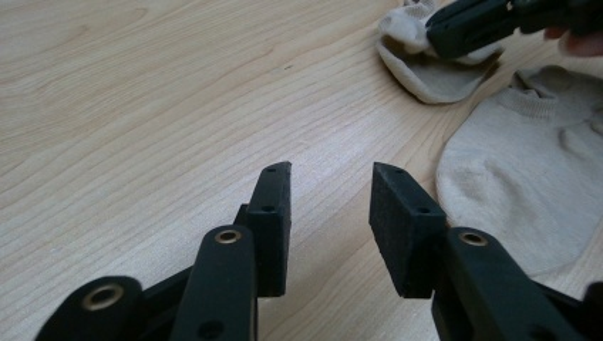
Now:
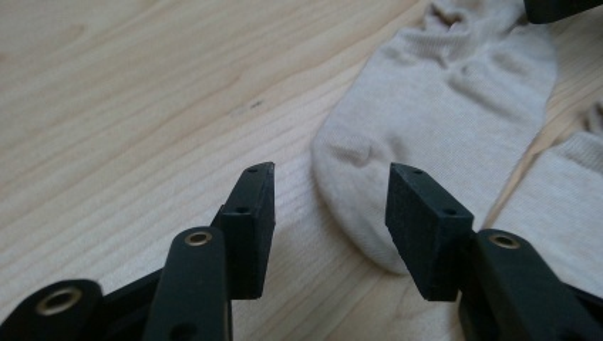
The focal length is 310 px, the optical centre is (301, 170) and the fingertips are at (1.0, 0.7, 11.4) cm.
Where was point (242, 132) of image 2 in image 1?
[280, 84]
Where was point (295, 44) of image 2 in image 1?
[311, 30]
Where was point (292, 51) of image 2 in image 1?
[309, 34]
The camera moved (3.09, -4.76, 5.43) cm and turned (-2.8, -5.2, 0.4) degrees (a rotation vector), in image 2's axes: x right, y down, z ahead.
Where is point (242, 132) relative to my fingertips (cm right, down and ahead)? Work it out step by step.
Match in image 1: (280, 84)
Lens distortion: small
With the camera's turn undone = (280, 84) rotated by (2.8, 5.2, -0.4) degrees = (307, 68)
Shift in x = 307 - 242 = 65 px
Pixels from centre = 307 - 301 = 6 px
Depth = (focal length * move right - pixels from centre * move ahead) / shift = (310 * 3.09 - 6 * 5.43) / 65 = (957.9 - 32.58) / 65 = 925.32 / 65 = 14.2 cm
Right of the camera = (x - centre x) * depth / focal length = (242 - 301) * 14.2 / 310 = -2.7 cm
Down from the camera = (y - centre y) * depth / focal length = (132 - 170) * 14.2 / 310 = -1.7 cm
Offset = (right, down, depth) - fingertips = (-2.7, -1.7, 14.2) - (1.0, 0.7, 11.4) = (-3.7, -2.4, 2.8) cm
Would the fingertips close on that exact spot? no
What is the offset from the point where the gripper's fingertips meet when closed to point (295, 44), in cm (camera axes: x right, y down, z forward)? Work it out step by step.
Match in image 1: (311, 30)
Lens distortion: small
With the camera's turn undone = (311, 30) rotated by (2.8, 5.2, -0.4) degrees = (339, 10)
Shift in x = 339 - 295 = 44 px
Pixels from centre = 339 - 301 = 38 px
Depth = (focal length * move right - pixels from centre * move ahead) / shift = (310 * 3.09 - 38 * 5.43) / 44 = (957.9 - 206.34) / 44 = 751.56 / 44 = 17.1 cm
Right of the camera = (x - centre x) * depth / focal length = (295 - 301) * 17.1 / 310 = -0.3 cm
Down from the camera = (y - centre y) * depth / focal length = (44 - 170) * 17.1 / 310 = -7.0 cm
Offset = (right, down, depth) - fingertips = (-0.3, -7.0, 17.1) - (1.0, 0.7, 11.4) = (-1.3, -7.7, 5.7) cm
Would the fingertips close on that exact spot? no
